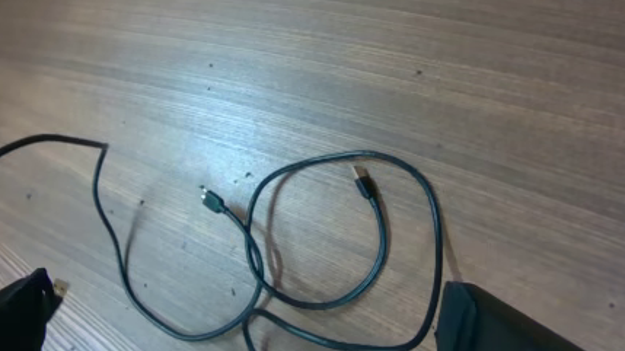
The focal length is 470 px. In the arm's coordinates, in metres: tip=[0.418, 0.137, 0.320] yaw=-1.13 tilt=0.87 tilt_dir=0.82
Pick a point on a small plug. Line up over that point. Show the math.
Small plug: at (364, 184)
Spot straight below the gripper: (414, 308)
Offset right in the image ≈ -0.032 m
Offset up in the image ≈ 0.106 m
Image right, in the arm's axes = (cos(yaw), sin(yaw)) = (cos(-1.13), sin(-1.13)) = (0.427, -0.904)
Image up, in the arm's axes = (-sin(yaw), cos(yaw)) = (0.904, 0.427)
Move = offset right × image right + offset up × image up = -0.032 × (0.427, -0.904) + 0.106 × (0.904, 0.427) = (0.082, 0.074) m
Target = tip + move = (0.418, 0.137) + (0.082, 0.074) = (0.500, 0.211) m
Length of the move = √(0.082² + 0.074²) = 0.110 m
Lined up before moving (within 0.02 m)? 0.110 ≥ 0.02, so no
